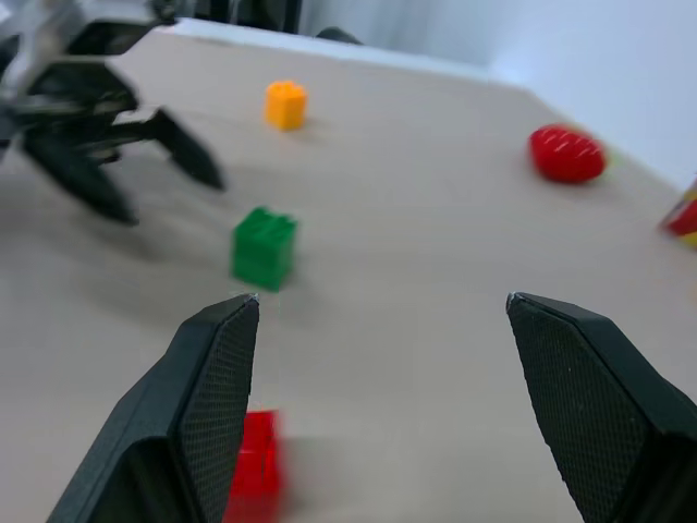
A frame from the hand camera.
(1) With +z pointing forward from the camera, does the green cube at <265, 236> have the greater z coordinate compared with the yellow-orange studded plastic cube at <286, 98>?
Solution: No
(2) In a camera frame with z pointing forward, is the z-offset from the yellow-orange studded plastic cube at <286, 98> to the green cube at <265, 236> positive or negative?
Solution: Negative
